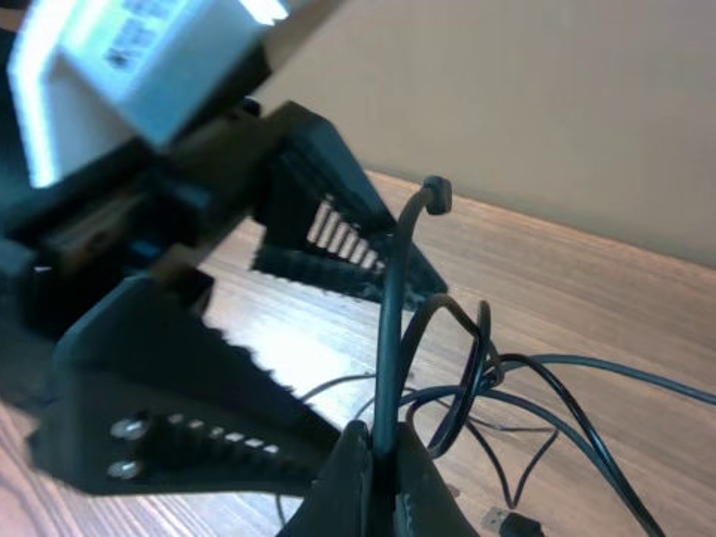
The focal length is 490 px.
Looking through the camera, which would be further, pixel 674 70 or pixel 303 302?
pixel 303 302

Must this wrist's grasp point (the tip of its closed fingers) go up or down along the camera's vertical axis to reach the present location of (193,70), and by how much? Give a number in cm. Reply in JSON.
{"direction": "up", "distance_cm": 7.1}

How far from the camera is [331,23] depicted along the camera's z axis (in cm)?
59.9

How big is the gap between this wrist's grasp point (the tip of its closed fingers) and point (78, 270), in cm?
7.7

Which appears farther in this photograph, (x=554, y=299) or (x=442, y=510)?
(x=554, y=299)

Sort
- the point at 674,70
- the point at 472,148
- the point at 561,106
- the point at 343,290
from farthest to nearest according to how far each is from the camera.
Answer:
the point at 472,148
the point at 561,106
the point at 674,70
the point at 343,290

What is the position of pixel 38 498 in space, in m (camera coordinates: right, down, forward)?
(-0.360, 0.260, 0.559)

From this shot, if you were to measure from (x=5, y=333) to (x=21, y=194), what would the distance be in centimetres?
3.6

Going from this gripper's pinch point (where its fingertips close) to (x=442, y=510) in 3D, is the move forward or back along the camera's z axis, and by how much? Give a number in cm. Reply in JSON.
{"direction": "back", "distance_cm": 3.5}

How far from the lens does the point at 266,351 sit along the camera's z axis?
0.603 m

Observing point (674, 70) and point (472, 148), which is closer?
point (674, 70)

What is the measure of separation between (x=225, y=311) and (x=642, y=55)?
0.553m

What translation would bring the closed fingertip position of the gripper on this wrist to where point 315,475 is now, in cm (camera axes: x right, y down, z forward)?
(-1.5, 1.7, 2.6)

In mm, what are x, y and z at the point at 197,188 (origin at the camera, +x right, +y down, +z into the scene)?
(-40, -20, 125)

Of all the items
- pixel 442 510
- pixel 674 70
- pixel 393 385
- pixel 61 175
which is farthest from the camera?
pixel 674 70

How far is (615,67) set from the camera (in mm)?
433

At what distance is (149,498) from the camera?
523mm

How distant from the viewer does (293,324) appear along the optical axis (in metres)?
0.619

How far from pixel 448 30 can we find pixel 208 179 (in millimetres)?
467

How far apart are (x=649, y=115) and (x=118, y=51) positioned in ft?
1.618

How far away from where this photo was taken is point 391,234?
166 millimetres

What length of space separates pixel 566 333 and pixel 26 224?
51.2 cm

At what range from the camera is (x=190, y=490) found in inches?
4.86

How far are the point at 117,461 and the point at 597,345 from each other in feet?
1.607

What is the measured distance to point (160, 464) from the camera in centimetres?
12.1

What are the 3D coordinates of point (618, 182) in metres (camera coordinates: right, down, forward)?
(0.291, -0.096, 0.523)

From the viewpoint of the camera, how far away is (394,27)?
0.548 m
